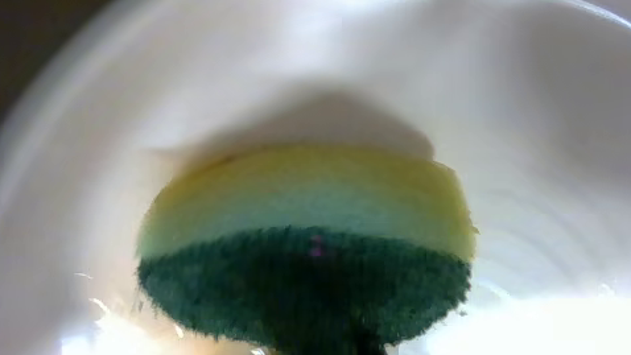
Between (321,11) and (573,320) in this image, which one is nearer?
(321,11)

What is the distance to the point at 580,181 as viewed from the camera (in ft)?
0.302

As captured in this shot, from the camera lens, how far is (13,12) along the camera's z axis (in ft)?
0.274

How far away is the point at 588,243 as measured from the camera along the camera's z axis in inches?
3.75

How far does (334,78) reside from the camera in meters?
0.080

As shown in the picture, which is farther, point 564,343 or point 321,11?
point 564,343

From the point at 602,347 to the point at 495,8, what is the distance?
0.289 feet

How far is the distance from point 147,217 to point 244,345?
0.033 meters

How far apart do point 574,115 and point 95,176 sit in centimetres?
9.9

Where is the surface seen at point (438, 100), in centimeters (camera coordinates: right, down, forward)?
(2.4, -1.5, 8.4)

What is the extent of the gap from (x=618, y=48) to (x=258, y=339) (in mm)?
96

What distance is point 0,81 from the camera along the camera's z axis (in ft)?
0.283

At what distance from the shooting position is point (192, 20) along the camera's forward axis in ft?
0.254

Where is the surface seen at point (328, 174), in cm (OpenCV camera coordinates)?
(0.3, 0.0, 8.4)

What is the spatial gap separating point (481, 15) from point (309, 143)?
0.132 feet

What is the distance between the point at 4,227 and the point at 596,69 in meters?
0.122

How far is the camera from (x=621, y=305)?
10.0cm

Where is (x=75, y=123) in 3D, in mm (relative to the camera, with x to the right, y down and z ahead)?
(-44, -10, 81)

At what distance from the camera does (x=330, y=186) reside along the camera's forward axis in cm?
8.4

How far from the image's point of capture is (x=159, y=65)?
0.080 meters
